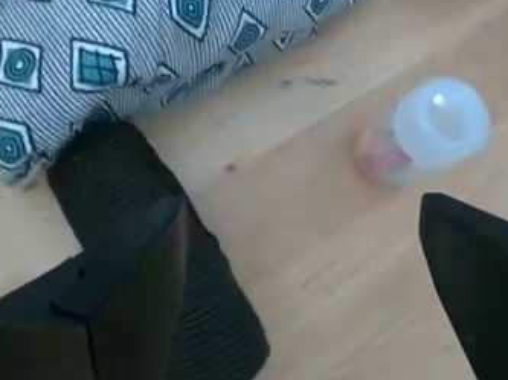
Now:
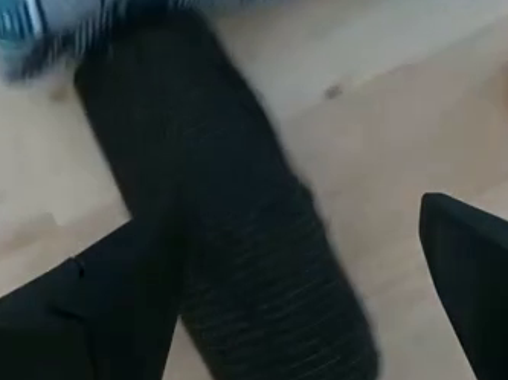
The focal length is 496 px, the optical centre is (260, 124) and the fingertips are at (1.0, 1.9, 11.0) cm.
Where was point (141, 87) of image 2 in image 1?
[98, 180]
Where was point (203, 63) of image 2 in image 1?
[137, 160]
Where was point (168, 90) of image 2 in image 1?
[116, 181]
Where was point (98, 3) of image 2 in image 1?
[68, 129]
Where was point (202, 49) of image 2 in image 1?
[137, 147]
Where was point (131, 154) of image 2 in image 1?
[94, 225]
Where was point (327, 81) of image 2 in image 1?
[225, 160]
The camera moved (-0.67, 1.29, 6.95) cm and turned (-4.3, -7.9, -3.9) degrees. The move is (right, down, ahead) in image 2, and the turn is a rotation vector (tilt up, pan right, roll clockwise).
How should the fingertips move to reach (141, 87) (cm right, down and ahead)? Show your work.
In image 1: (98, 180)
Lens distortion: small
Without the rotation = (98, 180) rotated by (4.3, 7.9, 3.9) degrees = (169, 133)
Disparity in y = 133 - 87 = 46 px
Pixels from centre = 133 - 124 = 9 px
Depth = (focal length * move down - pixels from centre * move ahead) / disparity = (496 * 1.29 - 9 * 6.95) / 46 = (639.84 - 62.55) / 46 = 577.29 / 46 = 12.5 cm
Right of the camera = (x - centre x) * depth / focal length = (141 - 260) * 12.5 / 496 = -3.0 cm
Down from the camera = (y - centre y) * depth / focal length = (87 - 124) * 12.5 / 496 = -0.9 cm
Offset = (right, down, depth) - fingertips = (-3.0, -0.9, 12.5) - (1.0, 1.9, 11.0) = (-4.0, -2.8, 1.5) cm
Between the fingers? no
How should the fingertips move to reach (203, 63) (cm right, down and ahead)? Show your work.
In image 1: (137, 160)
Lens distortion: small
Without the rotation = (137, 160) rotated by (4.3, 7.9, 3.9) degrees = (207, 116)
Disparity in y = 116 - 63 = 53 px
Pixels from centre = 116 - 124 = -8 px
Depth = (focal length * move down - pixels from centre * move ahead) / disparity = (496 * 1.29 - (-8) * 6.95) / 53 = (639.84 - (-55.6)) / 53 = 695.44 / 53 = 13.1 cm
Right of the camera = (x - centre x) * depth / focal length = (203 - 260) * 13.1 / 496 = -1.5 cm
Down from the camera = (y - centre y) * depth / focal length = (63 - 124) * 13.1 / 496 = -1.6 cm
Offset = (right, down, depth) - fingertips = (-1.5, -1.6, 13.1) - (1.0, 1.9, 11.0) = (-2.5, -3.5, 2.1) cm
Between the fingers? no
